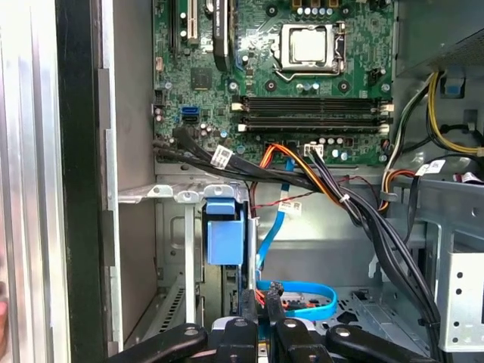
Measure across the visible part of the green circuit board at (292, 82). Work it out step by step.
Real span ≈ 24.3 cm
Edge pixels: (153, 82), (391, 82)
Apparent span = 391 - 153 = 238 px
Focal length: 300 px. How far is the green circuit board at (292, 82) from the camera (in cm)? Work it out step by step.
Depth = focal length * real span / apparent span = 300 * 24.3 / 238 = 30.6 cm
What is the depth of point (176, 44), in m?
0.30
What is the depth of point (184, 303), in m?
0.28
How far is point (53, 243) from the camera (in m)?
0.34
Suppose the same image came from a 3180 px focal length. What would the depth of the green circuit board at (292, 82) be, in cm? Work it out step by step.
Depth = focal length * real span / apparent span = 3180 * 24.3 / 238 = 324.7 cm
